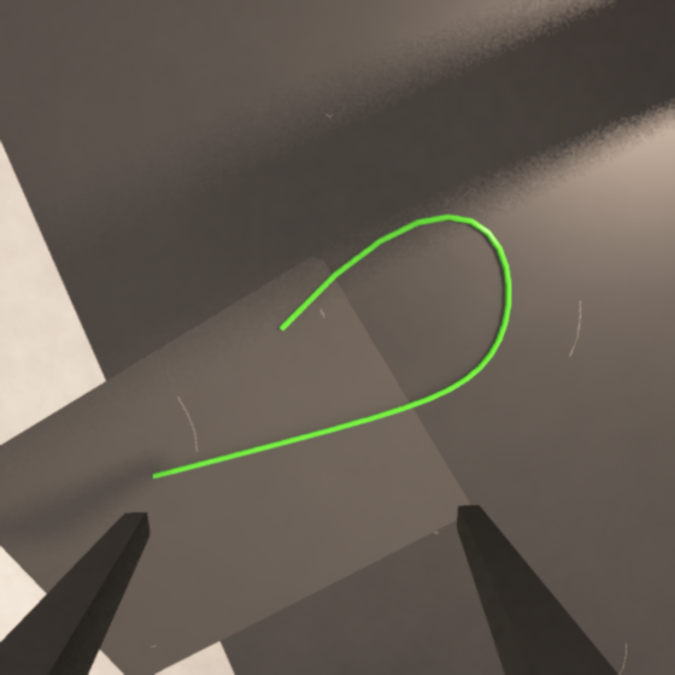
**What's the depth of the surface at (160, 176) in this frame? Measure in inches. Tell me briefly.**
The surface at (160, 176) appears at a camera distance of 11.6 in.

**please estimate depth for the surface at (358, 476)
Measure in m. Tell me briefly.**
The surface at (358, 476) appears at a camera distance of 0.355 m.

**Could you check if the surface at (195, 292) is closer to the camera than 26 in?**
Yes.

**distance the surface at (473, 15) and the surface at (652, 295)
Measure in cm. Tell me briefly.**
The distance of the surface at (473, 15) from the surface at (652, 295) is about 20.6 cm.

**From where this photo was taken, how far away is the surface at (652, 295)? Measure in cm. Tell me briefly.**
The surface at (652, 295) appears at a camera distance of 32.4 cm.

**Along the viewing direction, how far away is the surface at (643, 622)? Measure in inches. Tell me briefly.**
Seen from the camera, the surface at (643, 622) lies at a depth of 15.8 in.

